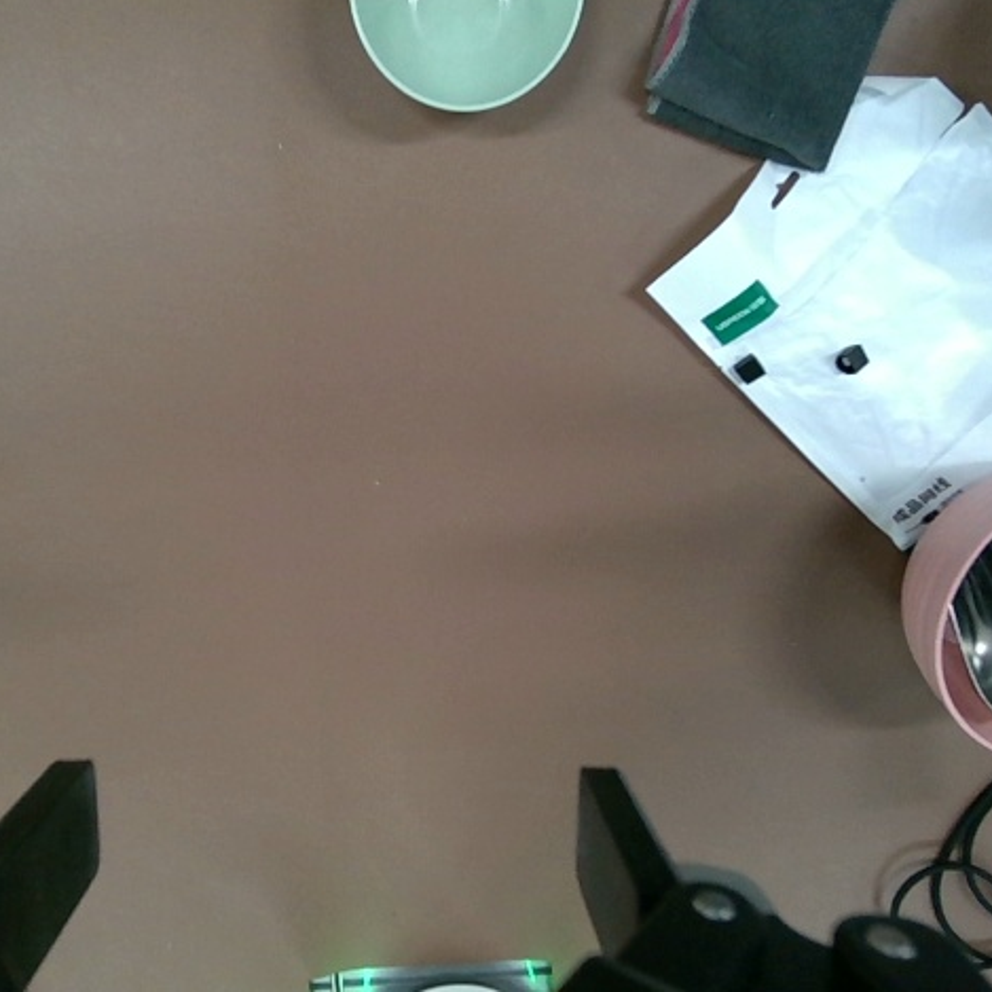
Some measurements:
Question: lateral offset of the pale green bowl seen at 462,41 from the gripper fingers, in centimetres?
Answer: 4.9 right

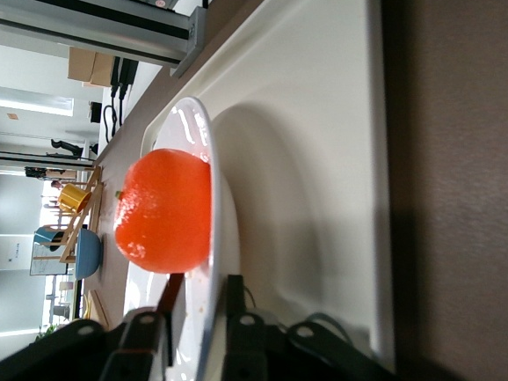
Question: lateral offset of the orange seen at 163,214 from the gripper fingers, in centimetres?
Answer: 2.1 left

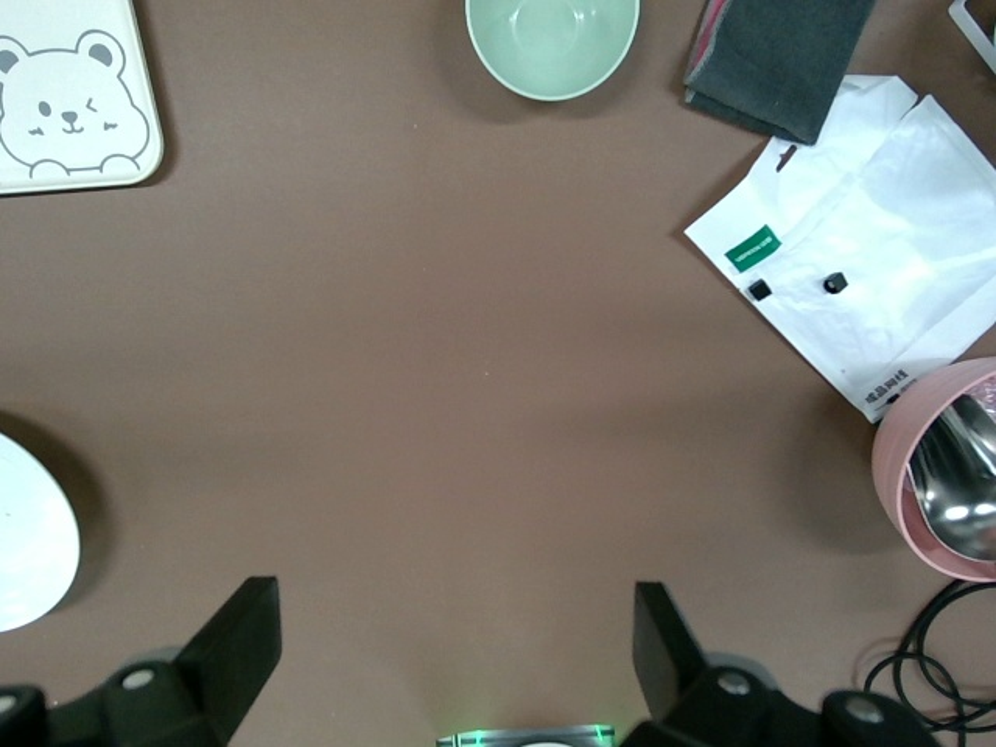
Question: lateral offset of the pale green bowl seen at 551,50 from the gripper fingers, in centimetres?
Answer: 5.2 right

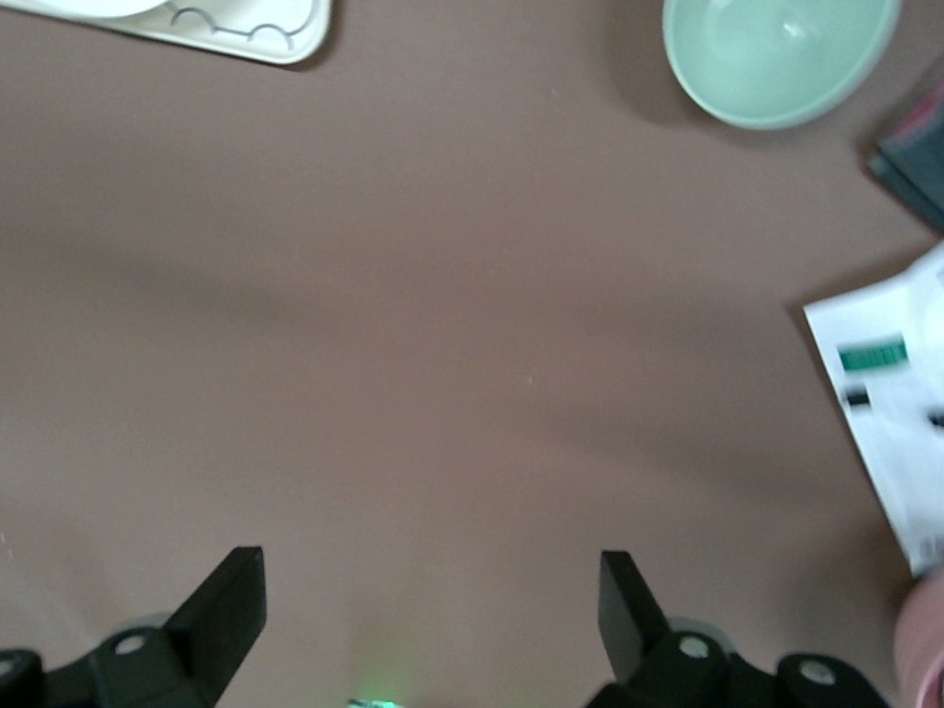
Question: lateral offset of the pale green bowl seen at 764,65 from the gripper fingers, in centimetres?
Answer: 19.6 right

